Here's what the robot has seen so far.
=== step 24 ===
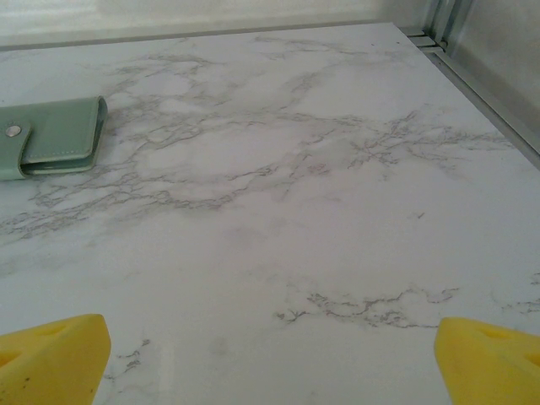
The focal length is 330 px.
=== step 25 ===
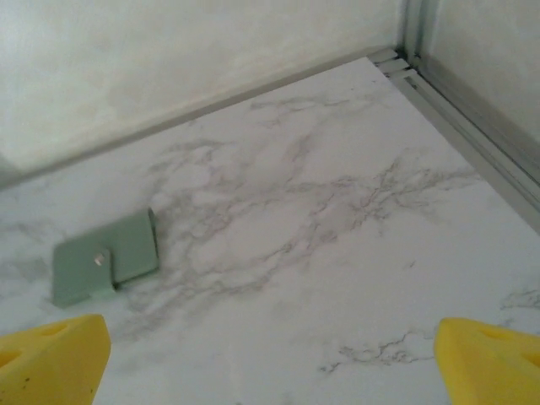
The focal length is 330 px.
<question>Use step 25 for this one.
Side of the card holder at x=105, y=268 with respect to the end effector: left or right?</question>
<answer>left</answer>
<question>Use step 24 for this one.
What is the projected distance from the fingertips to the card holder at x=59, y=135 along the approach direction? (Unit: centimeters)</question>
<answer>16.5 centimetres</answer>
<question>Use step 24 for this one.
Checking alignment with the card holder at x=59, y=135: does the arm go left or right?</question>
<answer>left</answer>
